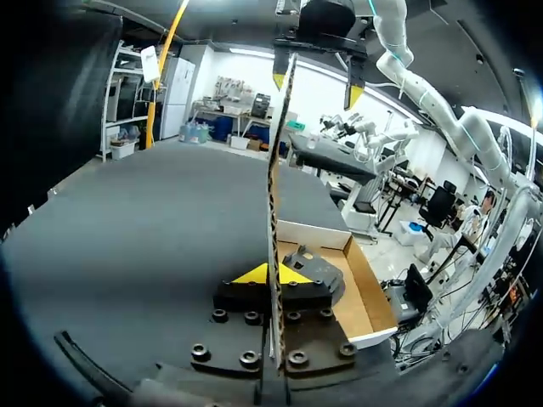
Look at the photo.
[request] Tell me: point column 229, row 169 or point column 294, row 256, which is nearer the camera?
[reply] point column 294, row 256
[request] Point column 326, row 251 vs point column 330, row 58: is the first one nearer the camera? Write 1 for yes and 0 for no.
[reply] 1
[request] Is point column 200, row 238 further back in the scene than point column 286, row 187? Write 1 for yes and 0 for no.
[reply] 0
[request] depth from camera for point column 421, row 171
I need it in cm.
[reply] 413.8
